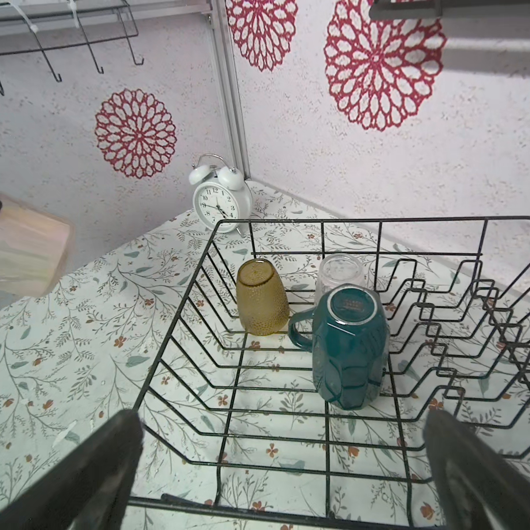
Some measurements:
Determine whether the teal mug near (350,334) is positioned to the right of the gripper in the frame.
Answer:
yep
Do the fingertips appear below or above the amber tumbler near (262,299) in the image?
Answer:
In the image, the fingertips are below the amber tumbler near (262,299).
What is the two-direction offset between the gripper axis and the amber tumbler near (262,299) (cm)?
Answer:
Shift 3.0cm to the left and 12.5cm down.
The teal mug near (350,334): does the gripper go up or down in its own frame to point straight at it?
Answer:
You'd move down.
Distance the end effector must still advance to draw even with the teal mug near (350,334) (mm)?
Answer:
Estimated 153mm.
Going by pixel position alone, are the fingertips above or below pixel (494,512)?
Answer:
In the camera image, the fingertips are above pixel (494,512).
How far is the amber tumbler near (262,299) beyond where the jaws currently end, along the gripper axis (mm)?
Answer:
259mm from the fingertips.
